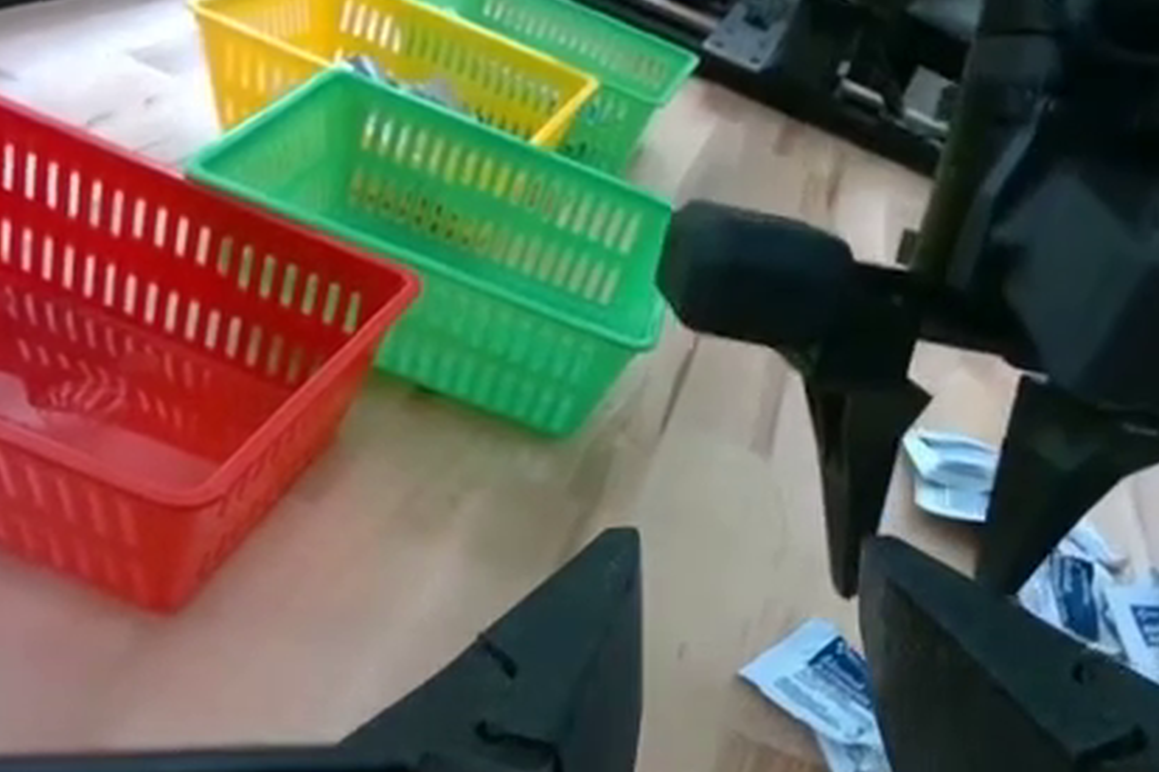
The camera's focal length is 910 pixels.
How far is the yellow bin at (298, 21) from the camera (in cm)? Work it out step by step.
Real span ~ 16.8 cm
Opposite edges: (204, 43), (560, 62)
Apparent span = sqrt((560 - 204)**2 + (62 - 43)**2) = 357 px
Distance = focal length * real span / apparent span = 910 * 16.8 / 357 = 42.8 cm
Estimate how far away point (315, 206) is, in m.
0.370
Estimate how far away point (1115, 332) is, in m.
0.174
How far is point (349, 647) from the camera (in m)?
0.246
